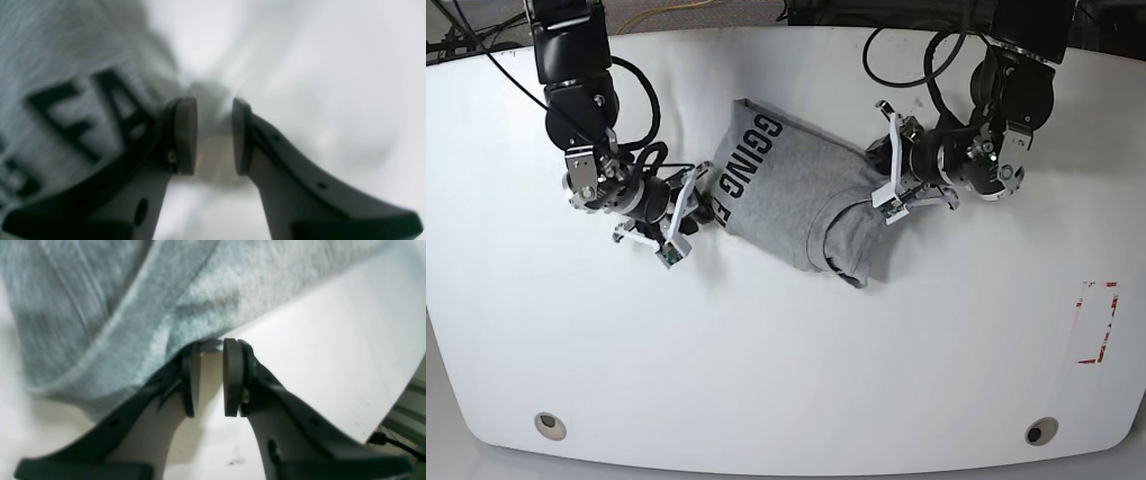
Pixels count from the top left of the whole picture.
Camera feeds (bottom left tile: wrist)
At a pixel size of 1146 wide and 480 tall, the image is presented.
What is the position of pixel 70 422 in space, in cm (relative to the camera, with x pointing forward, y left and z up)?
(11.3, 9.2, -3.8)

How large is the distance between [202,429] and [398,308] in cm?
18.1

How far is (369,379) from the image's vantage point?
0.488ft

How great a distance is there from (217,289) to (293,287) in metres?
0.055

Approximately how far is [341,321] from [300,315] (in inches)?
1.30

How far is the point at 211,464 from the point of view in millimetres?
143

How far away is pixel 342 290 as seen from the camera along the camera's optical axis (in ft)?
0.429

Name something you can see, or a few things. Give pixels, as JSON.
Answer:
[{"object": "T-shirt", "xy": [133, 300]}]

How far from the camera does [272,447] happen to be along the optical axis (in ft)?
0.251

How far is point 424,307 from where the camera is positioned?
5.70 inches

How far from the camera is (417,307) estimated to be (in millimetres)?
144

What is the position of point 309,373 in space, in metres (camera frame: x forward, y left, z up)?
(0.137, -0.071, -0.009)

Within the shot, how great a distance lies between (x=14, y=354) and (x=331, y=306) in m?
0.205

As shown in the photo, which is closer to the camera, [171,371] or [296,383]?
[171,371]

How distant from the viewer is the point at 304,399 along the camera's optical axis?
0.141 m

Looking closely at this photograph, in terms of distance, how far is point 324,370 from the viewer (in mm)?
139

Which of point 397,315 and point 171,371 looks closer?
point 171,371
